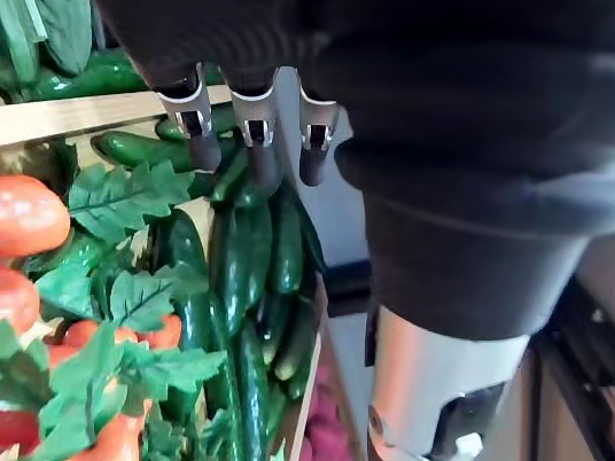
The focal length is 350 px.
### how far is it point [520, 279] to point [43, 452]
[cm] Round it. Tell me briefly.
As the crow flies, point [520, 279] to point [43, 452] is 16 centimeters.

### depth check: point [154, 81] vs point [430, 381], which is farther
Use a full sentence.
Out of point [154, 81] and point [430, 381], the one further from the camera is point [154, 81].

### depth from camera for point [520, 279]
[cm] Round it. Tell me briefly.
Along the camera's viewing axis, point [520, 279] is 6 centimeters out.

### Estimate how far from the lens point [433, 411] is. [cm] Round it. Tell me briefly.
The distance between the lens and point [433, 411] is 8 centimeters.

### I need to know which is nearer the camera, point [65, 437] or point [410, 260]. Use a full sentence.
When point [65, 437] and point [410, 260] are compared by distance to the camera, the closer is point [410, 260].

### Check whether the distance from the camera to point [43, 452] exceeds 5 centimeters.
Yes

